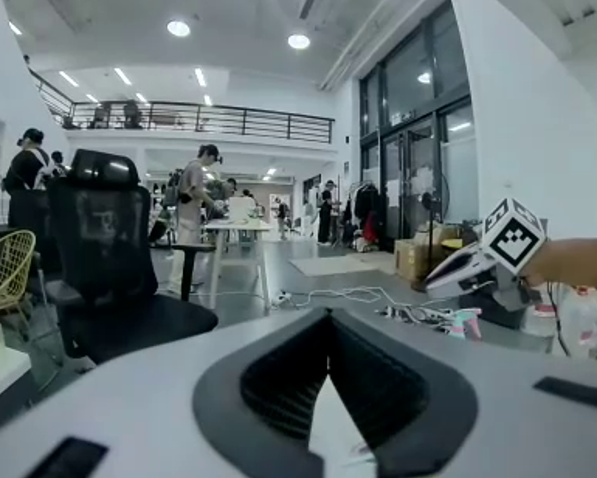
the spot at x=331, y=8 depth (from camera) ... 3.32 metres
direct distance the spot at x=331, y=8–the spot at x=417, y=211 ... 4.47 metres
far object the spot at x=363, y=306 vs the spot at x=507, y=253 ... the spot at x=363, y=306
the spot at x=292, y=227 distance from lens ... 6.13 metres
